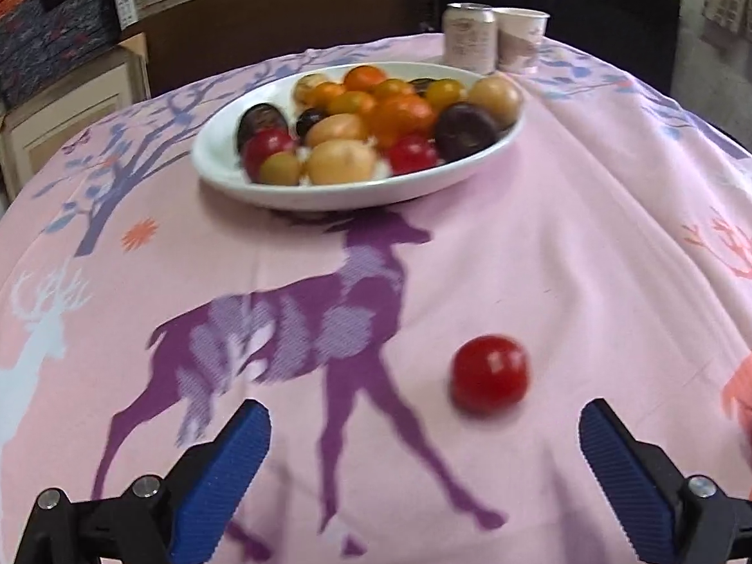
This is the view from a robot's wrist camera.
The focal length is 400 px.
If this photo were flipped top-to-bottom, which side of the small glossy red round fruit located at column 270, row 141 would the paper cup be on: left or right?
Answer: right
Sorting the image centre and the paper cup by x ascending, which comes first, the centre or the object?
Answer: the centre
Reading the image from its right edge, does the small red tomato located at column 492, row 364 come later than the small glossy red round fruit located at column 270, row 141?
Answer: no
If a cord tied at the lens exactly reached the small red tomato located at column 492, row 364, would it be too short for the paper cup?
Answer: yes
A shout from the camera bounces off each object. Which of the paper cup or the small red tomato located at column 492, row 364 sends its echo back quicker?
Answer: the small red tomato
